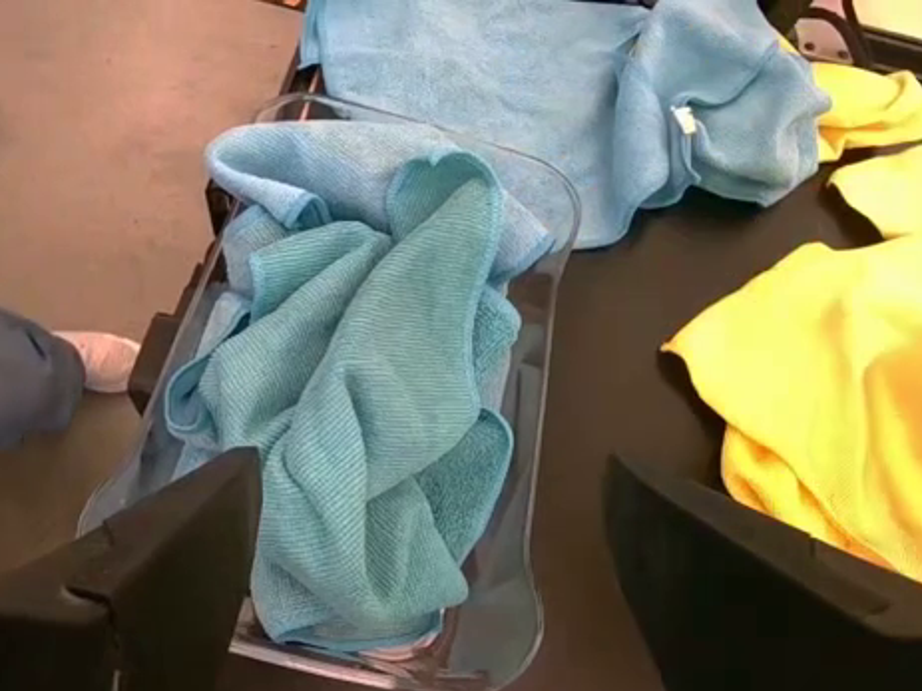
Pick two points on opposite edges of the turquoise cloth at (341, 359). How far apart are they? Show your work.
Actual size: about 18.9 cm
Edges: (323, 645), (351, 205)
Apparent size = sqrt((351 - 323)^2 + (645 - 205)^2) = 441 px
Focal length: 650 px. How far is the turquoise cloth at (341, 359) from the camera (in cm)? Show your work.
Distance = focal length * actual size / apparent size = 650 * 18.9 / 441 = 27.9 cm
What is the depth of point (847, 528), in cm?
35.4
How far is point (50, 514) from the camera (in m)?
1.062
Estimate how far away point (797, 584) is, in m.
0.065
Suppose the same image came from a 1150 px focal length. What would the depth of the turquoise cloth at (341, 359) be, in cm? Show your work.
Distance = focal length * actual size / apparent size = 1150 * 18.9 / 441 = 49.3 cm
